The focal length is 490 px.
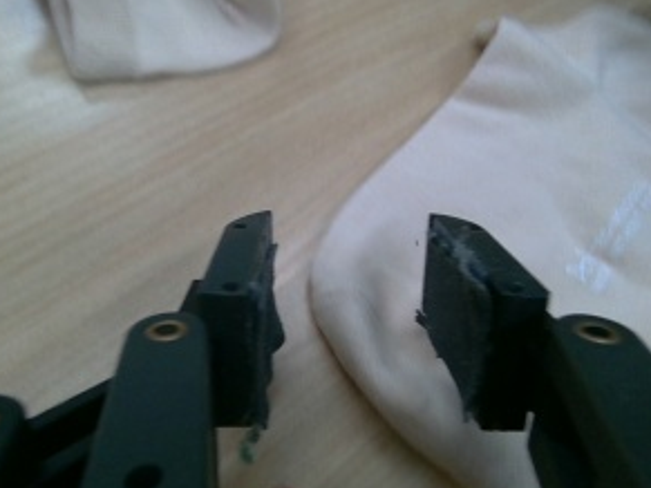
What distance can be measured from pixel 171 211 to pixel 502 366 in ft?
0.292

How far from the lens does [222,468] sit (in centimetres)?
9.7

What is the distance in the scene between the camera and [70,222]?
12.0cm

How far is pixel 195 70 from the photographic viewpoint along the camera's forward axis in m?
0.155

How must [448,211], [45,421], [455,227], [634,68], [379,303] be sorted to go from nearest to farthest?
[45,421]
[455,227]
[379,303]
[448,211]
[634,68]

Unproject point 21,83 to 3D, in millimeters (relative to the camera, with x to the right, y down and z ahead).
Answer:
(-92, -48, 142)

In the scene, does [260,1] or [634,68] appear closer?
[260,1]

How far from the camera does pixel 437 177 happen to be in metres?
0.147

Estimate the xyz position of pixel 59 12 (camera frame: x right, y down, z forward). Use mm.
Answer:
(-82, -71, 145)

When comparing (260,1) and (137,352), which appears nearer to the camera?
(137,352)

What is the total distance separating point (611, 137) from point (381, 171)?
8.0 centimetres

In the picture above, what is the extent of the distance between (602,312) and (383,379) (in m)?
0.065

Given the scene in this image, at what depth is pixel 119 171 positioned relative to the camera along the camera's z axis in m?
0.131

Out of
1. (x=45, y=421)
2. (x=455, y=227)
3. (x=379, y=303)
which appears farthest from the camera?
(x=379, y=303)

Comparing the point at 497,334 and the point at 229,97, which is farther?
the point at 229,97

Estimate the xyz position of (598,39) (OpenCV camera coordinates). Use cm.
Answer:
(10.1, -7.6, 18.5)

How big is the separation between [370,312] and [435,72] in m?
0.100

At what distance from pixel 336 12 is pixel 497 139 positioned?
0.079 m

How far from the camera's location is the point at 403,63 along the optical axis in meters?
0.174

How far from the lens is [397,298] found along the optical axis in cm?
11.6

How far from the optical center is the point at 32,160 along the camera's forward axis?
12.8 centimetres

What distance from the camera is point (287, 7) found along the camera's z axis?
0.181 metres

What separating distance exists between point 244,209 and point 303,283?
2.7 cm
